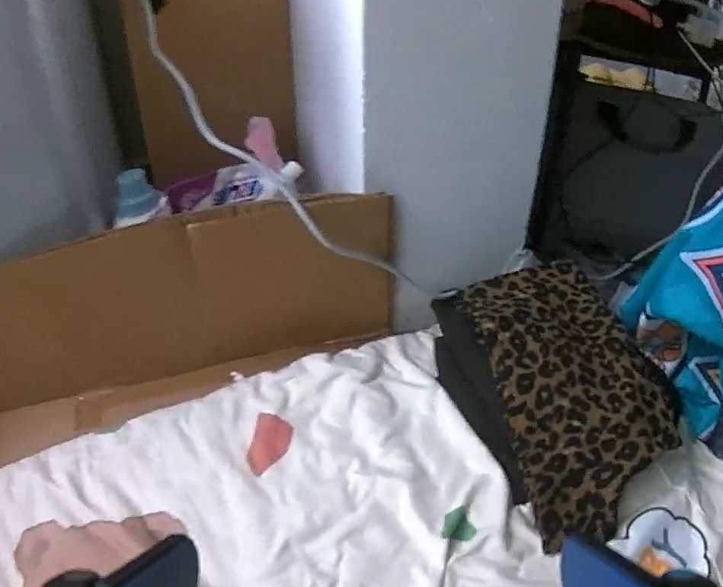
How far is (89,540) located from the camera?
50.8 cm

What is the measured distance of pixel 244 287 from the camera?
0.667 m

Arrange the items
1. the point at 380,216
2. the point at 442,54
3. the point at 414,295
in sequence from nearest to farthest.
the point at 442,54, the point at 380,216, the point at 414,295

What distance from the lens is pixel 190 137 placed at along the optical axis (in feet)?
2.807

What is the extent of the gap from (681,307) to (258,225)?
469 mm

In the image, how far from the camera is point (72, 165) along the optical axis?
60.8 cm

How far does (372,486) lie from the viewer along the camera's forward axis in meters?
0.564

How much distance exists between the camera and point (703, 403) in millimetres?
625

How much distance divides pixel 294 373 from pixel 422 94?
359mm

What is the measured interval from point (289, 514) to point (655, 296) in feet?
1.533

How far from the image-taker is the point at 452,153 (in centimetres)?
64.5

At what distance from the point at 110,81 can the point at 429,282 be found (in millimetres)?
579

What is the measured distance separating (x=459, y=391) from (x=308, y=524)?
23.4cm

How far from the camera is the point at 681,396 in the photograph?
0.644 m

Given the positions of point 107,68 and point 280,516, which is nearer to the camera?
point 280,516

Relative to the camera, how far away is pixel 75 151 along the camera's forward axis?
1.985 ft

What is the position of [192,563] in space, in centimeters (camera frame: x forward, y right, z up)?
(11.6, -4.0, -6.1)

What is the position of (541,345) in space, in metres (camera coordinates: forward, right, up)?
(0.602, 0.198, -0.053)

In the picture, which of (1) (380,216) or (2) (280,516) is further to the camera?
(1) (380,216)

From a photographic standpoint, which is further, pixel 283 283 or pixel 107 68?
pixel 107 68

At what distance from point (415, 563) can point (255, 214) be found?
399mm

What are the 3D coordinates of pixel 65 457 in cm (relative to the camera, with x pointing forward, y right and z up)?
(59.3, -36.0, -18.3)

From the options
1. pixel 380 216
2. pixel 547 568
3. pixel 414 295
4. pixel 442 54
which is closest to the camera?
pixel 547 568
